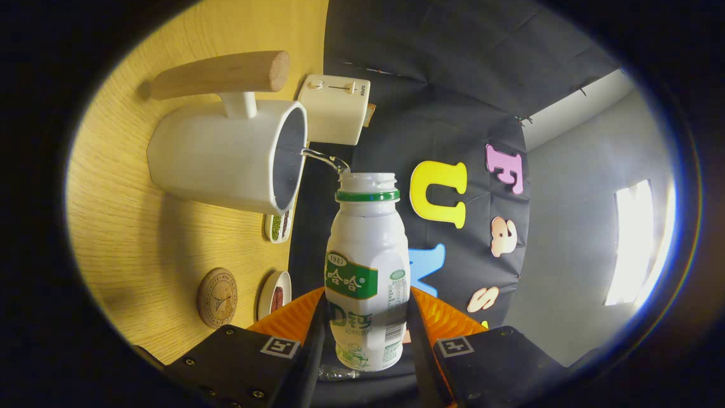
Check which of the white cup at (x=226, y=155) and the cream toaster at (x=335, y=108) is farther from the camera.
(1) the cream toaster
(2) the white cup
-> (1) the cream toaster
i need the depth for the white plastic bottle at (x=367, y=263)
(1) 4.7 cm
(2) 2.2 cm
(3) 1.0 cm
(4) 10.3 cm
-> (4) 10.3 cm
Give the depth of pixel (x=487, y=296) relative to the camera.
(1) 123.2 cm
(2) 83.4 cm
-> (2) 83.4 cm
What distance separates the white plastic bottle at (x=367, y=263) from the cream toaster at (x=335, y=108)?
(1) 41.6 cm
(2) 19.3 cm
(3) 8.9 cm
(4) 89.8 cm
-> (1) 41.6 cm
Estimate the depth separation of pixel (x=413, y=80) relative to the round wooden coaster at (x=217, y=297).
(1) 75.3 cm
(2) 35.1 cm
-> (1) 75.3 cm
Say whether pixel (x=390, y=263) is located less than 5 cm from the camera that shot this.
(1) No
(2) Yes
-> (1) No
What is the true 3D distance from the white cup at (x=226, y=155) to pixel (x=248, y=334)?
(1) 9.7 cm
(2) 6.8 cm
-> (1) 9.7 cm
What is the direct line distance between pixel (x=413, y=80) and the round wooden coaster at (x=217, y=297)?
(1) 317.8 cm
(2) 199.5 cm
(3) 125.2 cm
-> (3) 125.2 cm
